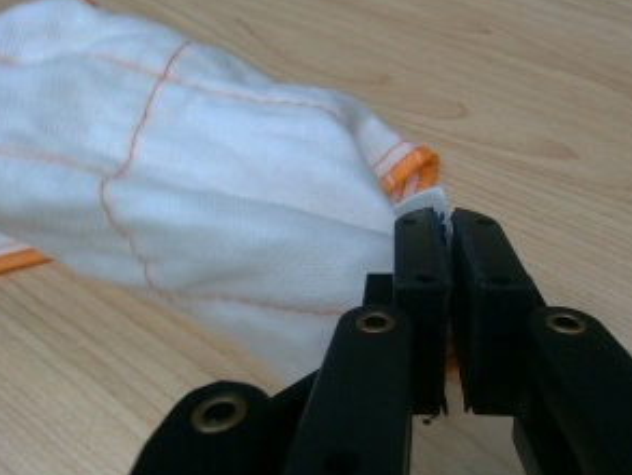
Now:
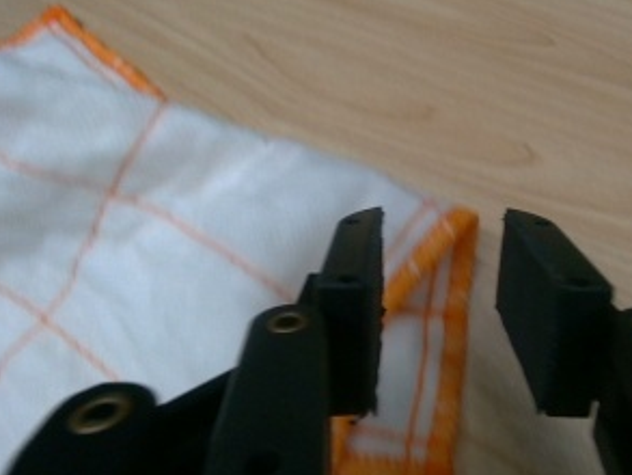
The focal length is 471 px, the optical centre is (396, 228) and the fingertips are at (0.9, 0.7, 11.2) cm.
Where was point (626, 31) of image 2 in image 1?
[548, 25]
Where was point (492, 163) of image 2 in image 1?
[433, 116]
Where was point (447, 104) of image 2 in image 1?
[400, 74]
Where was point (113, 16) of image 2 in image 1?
out of view
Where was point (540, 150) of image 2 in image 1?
[471, 108]
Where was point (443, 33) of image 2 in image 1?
[401, 22]
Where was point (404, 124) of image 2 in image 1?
[365, 87]
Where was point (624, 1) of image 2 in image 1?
[549, 3]
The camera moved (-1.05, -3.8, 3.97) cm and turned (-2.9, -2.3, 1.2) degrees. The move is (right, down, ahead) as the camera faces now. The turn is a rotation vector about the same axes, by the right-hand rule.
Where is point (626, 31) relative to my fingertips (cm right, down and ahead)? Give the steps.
Match in image 1: (548, 25)
Lens distortion: small
With the camera's turn undone = (548, 25) rotated by (2.9, 2.3, -1.2) degrees = (568, -11)
Disparity in x = 568 − 626 = -58 px
Pixels from centre = 568 − 396 = 172 px
Depth = (focal length × move right − pixels from centre × move ahead) ÷ disparity = (471 × (-1.05) − 172 × 3.97) ÷ (-58) = (-494.55 − 682.84) ÷ (-58) = -1177.39 ÷ (-58) = 20.3 cm
Right of the camera = (x − centre x) × depth ÷ focal length = (626 − 396) × 20.3 ÷ 471 = 9.9 cm
Down from the camera = (y − centre y) × depth ÷ focal length = (31 − 228) × 20.3 ÷ 471 = -8.5 cm
From the fingertips = (right, down, depth) − fingertips = (9.9, -8.5, 20.3) − (0.9, 0.7, 11.2) = (9.0, -9.2, 9.1) cm
If I closed now, would that point be between the fingertips? no
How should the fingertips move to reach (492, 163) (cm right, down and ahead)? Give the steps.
Match in image 1: (433, 116)
Lens distortion: small
With the camera's turn undone = (433, 116) rotated by (2.9, 2.3, -1.2) degrees = (450, 89)
Disparity in y = 89 − 163 = -74 px
Pixels from centre = 89 − 228 = -139 px
Depth = (focal length × move down − pixels from centre × move ahead) ÷ disparity = (471 × (-3.8) − (-139) × 3.97) ÷ (-74) = (-1789.8 − (-551.83)) ÷ (-74) = -1237.97 ÷ (-74) = 16.7 cm
Right of the camera = (x − centre x) × depth ÷ focal length = (492 − 396) × 16.7 ÷ 471 = 3.4 cm
Down from the camera = (y − centre y) × depth ÷ focal length = (163 − 228) × 16.7 ÷ 471 = -2.3 cm
From the fingertips = (right, down, depth) − fingertips = (3.4, -2.3, 16.7) − (0.9, 0.7, 11.2) = (2.5, -3.0, 5.5) cm
If I closed now, would that point be between the fingertips? no
